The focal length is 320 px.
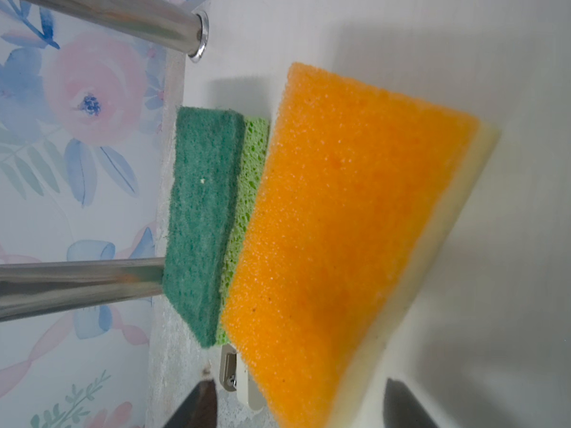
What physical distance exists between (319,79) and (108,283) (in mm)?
183

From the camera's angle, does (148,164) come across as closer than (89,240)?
No

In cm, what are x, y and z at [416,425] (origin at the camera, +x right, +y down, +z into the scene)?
(3.0, 4.5, 7.0)

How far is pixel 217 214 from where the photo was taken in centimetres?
16.3

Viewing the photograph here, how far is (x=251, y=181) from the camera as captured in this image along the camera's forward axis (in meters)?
0.162

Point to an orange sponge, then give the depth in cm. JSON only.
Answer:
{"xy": [341, 237], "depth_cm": 9.6}

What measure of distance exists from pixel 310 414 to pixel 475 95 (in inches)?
4.25

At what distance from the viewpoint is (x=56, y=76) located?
44.1 centimetres

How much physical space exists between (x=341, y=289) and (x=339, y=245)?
0.041 feet

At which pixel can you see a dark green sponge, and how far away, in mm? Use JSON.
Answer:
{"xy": [202, 227], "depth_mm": 173}

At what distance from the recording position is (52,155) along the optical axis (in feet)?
1.473

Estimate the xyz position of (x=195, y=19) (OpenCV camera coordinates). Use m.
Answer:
(-0.060, -0.123, 0.220)

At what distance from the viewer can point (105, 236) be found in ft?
1.637

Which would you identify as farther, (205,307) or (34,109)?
(34,109)

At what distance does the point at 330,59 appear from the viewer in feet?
0.430

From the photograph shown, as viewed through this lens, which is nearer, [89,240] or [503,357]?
[503,357]

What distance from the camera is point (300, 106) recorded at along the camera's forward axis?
0.365 ft

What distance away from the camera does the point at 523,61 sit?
0.258 feet

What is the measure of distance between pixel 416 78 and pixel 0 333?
564 millimetres
